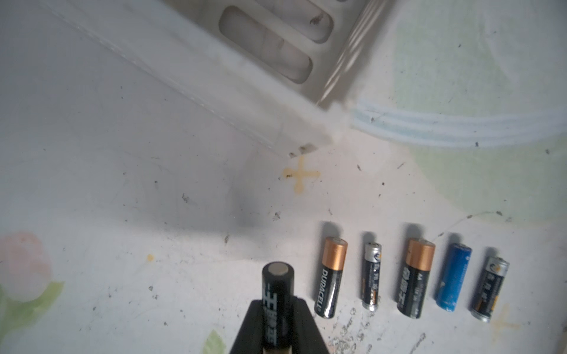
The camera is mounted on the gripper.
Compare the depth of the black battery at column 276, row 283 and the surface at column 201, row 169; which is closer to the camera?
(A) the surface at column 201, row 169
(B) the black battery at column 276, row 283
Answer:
B
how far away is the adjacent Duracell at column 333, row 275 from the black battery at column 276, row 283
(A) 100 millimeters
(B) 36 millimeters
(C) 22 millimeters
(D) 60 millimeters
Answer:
D
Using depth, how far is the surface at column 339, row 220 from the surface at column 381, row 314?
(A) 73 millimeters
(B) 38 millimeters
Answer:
A
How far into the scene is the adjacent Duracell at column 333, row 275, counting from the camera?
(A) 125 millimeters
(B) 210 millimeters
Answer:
A
